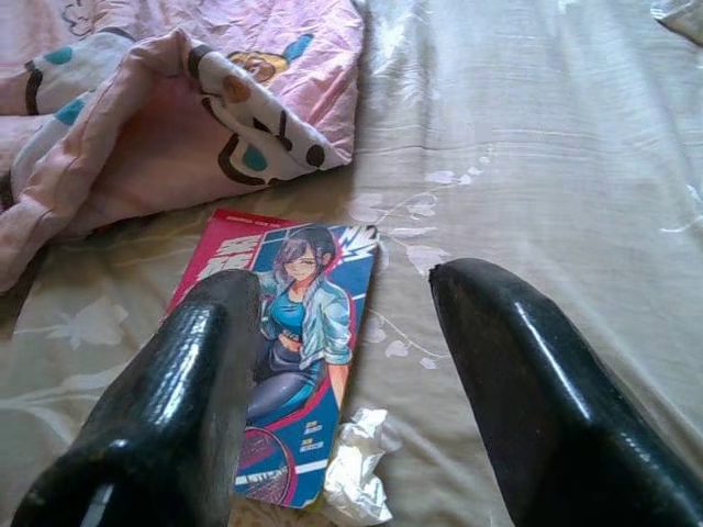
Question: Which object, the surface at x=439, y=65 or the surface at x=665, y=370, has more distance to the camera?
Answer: The surface at x=439, y=65.

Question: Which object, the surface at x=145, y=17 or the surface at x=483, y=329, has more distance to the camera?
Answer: The surface at x=145, y=17.

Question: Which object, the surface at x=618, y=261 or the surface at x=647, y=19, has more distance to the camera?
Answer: The surface at x=647, y=19.

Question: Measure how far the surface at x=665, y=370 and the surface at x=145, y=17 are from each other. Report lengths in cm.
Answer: 48.0 cm.

